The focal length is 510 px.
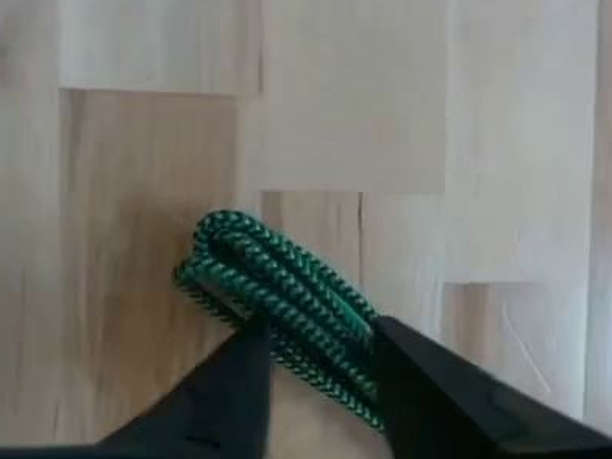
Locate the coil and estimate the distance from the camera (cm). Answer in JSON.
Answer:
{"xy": [238, 256], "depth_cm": 9.8}

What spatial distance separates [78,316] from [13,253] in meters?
0.018

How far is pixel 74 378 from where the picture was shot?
103 mm

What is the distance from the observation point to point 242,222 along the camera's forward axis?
0.324 ft

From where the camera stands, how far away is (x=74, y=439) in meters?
0.103

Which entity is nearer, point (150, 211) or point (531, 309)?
point (150, 211)

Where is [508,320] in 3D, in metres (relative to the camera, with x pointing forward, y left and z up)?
(0.129, -0.051, -0.023)

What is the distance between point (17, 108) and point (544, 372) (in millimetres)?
138

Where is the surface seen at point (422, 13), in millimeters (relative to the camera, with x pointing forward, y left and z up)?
(122, -27, 51)

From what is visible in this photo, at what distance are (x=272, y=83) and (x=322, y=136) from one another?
16mm

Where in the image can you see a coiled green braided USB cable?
(270, 286)

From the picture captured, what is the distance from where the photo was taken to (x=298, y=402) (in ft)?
0.378

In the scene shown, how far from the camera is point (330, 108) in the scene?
0.117 m

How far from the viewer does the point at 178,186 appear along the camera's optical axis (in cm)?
10.8

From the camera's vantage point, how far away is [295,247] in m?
0.102

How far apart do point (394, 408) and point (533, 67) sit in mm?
92

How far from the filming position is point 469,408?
66 millimetres
